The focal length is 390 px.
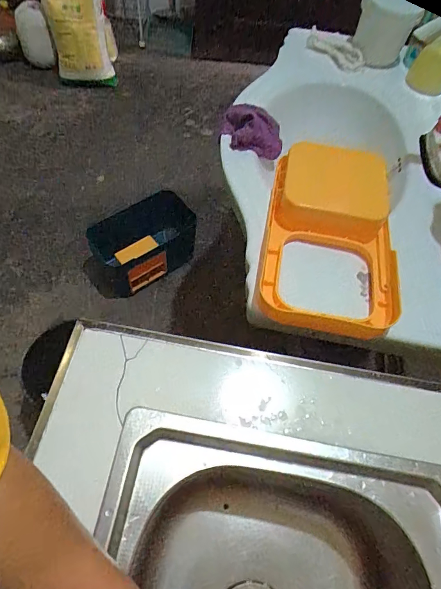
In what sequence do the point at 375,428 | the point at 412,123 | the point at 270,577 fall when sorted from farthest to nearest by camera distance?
1. the point at 412,123
2. the point at 270,577
3. the point at 375,428

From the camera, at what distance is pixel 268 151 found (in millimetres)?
774

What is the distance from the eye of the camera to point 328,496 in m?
0.56

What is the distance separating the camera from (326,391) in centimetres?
49.9

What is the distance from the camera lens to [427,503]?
1.475ft

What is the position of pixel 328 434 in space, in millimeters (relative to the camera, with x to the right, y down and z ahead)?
(129, 166, 468)

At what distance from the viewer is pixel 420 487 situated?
45.6 centimetres

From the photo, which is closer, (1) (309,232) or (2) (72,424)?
(2) (72,424)

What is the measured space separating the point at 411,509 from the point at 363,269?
0.33 metres

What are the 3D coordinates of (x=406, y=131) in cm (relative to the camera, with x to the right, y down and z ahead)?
(35.4, -30.9, 74.7)

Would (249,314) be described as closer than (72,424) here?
No

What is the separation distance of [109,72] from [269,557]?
0.62 metres

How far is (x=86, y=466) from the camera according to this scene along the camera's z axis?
19.53 inches

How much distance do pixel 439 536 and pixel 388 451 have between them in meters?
0.10

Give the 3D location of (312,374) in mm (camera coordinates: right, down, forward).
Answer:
(119, 103, 509)

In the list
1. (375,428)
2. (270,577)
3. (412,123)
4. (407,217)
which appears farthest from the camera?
(412,123)

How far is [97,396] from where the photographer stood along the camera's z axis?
508mm

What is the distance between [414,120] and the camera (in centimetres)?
76.1

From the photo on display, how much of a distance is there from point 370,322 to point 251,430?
8.80 inches

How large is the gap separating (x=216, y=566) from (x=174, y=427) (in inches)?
9.81

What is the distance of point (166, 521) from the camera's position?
564 millimetres

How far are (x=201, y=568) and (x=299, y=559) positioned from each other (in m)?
0.14

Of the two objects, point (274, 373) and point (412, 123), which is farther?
point (412, 123)
